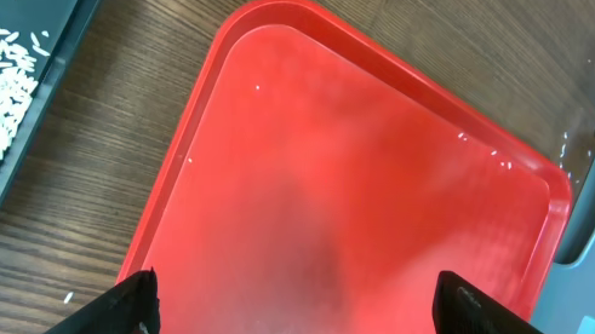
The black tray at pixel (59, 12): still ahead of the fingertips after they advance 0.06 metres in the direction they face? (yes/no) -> yes
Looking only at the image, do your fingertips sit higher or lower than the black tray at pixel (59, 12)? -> lower
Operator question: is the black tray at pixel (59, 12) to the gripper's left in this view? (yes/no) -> yes
